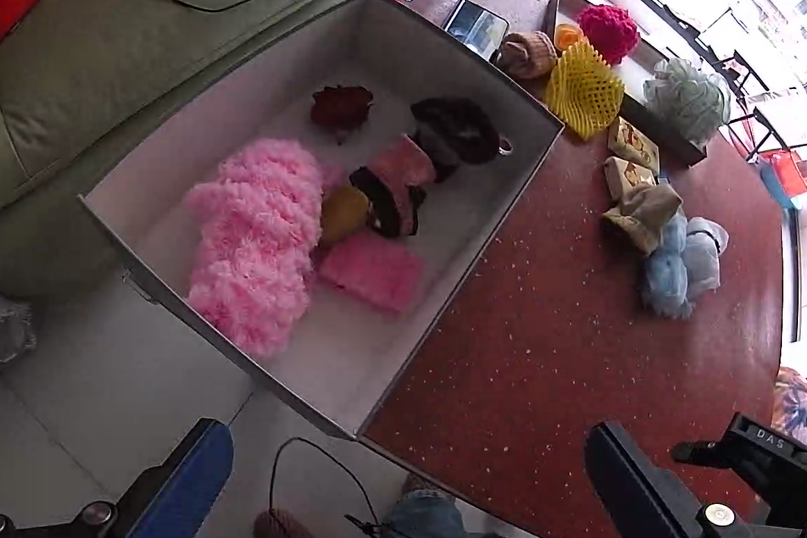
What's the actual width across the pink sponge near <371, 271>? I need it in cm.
About 5.0 cm across.
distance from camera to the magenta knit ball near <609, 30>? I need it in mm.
I'd estimate 473 mm.
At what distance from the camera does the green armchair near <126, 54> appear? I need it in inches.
Somewhere near 16.8 in.
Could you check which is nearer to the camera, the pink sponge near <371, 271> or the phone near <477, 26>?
The nearer one is the pink sponge.
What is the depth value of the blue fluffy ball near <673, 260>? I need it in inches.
Approximately 16.0 in.
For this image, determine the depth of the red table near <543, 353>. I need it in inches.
About 14.3 in from the camera.
